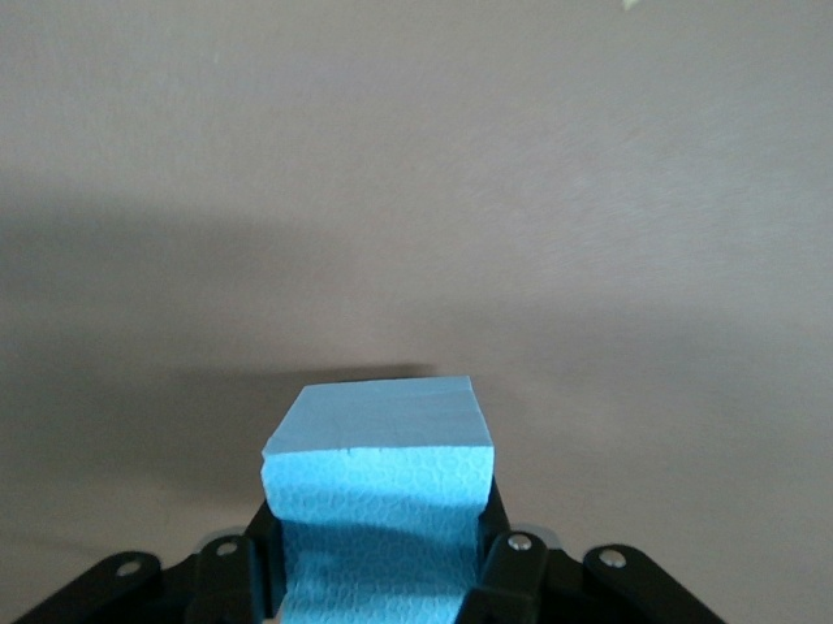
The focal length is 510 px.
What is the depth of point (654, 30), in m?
0.190
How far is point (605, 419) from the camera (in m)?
0.219
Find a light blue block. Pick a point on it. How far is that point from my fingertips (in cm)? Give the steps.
Where the fingertips would meet: at (386, 497), depth ≈ 16.4 cm
Light blue block: at (378, 467), depth ≈ 13.0 cm
Forward = object depth - fingertip depth = 13.0 - 16.4 = -3.4 cm
Right of the fingertips ≈ 0.0 cm
Down from the fingertips ≈ -2.0 cm
Distance = sqrt(forward^2 + right^2 + down^2) = sqrt((-3.4)^2 + 0.0^2 + (-2.0)^2) = 3.9 cm
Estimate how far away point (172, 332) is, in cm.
20.1
